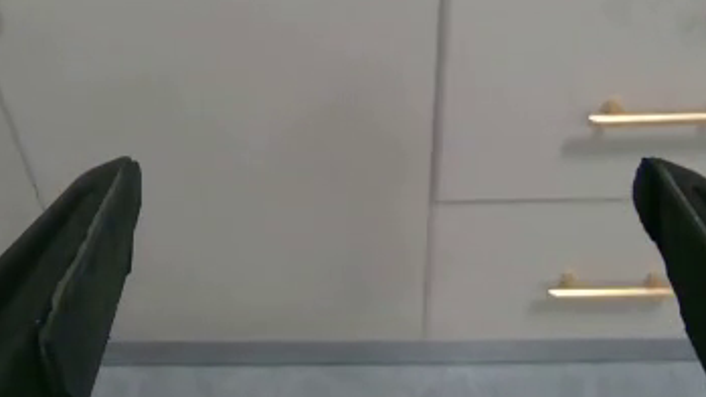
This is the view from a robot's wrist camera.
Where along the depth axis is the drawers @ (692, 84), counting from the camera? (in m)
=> 0.541 m.
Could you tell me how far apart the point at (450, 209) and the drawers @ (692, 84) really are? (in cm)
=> 22.7 cm.
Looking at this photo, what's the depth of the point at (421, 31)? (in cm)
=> 51.5 cm.
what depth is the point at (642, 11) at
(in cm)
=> 50.4 cm.
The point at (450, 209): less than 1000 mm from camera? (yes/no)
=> Yes.
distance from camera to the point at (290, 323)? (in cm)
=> 71.7 cm.
